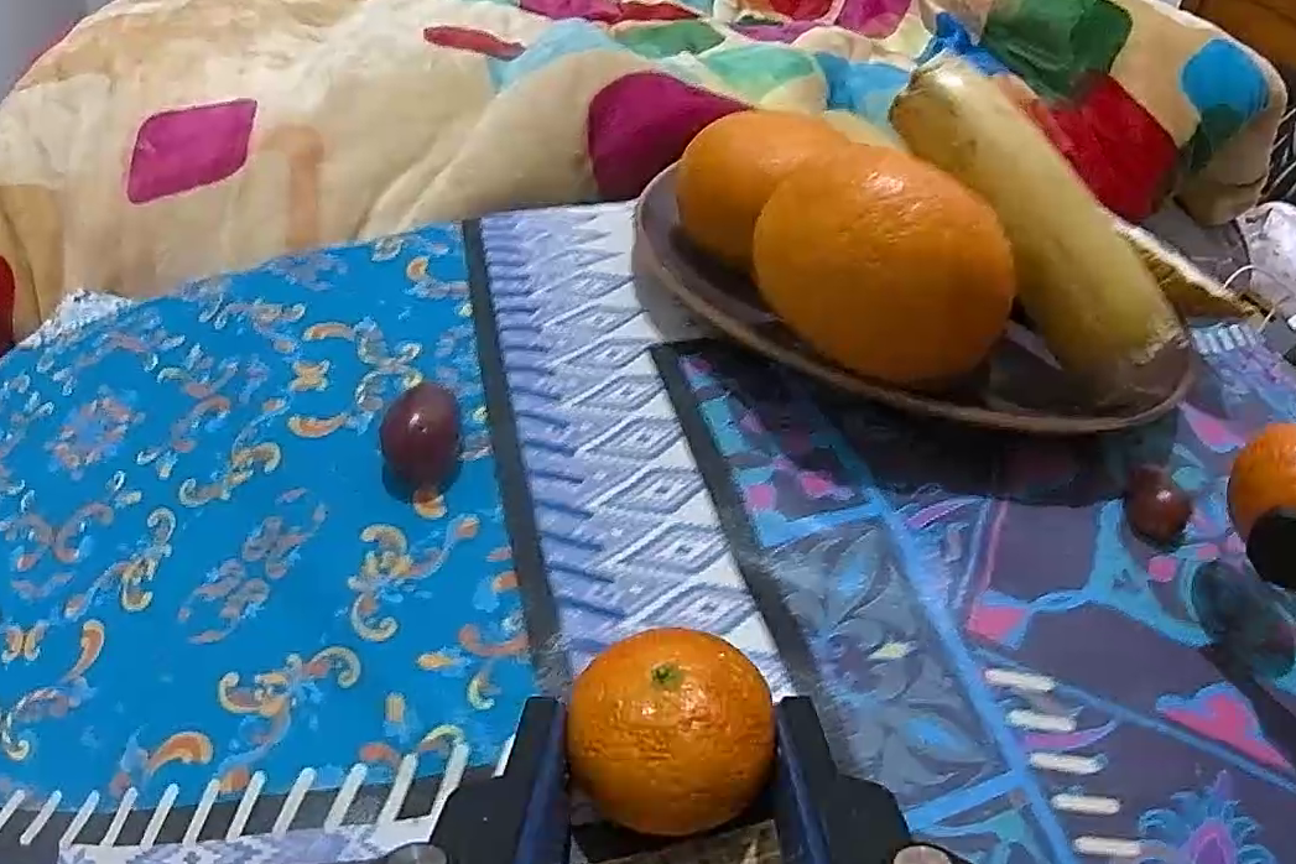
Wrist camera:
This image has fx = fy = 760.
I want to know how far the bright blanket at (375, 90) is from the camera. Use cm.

41.0 cm

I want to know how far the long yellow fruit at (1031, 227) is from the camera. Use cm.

17.2 cm

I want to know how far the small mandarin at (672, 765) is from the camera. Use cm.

10.6 cm

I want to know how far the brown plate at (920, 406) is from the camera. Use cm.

17.1 cm

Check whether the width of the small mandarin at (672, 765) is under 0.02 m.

No

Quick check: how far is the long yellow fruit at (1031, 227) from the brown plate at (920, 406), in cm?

6.1 cm

